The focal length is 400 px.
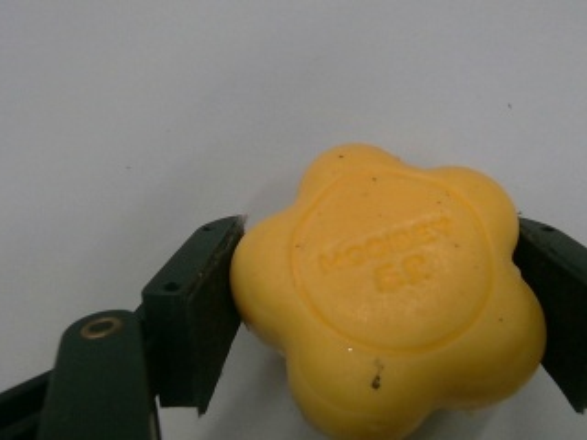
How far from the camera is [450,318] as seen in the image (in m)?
0.065

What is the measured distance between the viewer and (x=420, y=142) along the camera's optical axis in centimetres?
12.9

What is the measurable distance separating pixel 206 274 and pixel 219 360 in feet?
0.061

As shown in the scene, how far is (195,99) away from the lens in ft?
0.484

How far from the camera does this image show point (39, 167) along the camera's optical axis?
146 mm

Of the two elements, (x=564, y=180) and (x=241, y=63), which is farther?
(x=241, y=63)

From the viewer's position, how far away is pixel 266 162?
0.134 metres

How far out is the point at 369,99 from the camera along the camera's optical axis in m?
0.137

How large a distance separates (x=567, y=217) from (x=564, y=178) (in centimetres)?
1.3

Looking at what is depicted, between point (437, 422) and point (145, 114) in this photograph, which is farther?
point (145, 114)

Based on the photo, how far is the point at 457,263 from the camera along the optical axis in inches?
2.70

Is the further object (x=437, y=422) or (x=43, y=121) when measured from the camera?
(x=43, y=121)

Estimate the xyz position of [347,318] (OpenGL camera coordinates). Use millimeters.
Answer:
(9, -17, -67)

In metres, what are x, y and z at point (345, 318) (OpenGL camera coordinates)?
(0.009, -0.017, -0.067)

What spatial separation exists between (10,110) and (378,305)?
160mm

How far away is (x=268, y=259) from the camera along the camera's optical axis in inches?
2.97

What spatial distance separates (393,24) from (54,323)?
153 mm

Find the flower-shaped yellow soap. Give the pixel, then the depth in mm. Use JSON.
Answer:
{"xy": [391, 294], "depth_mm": 68}
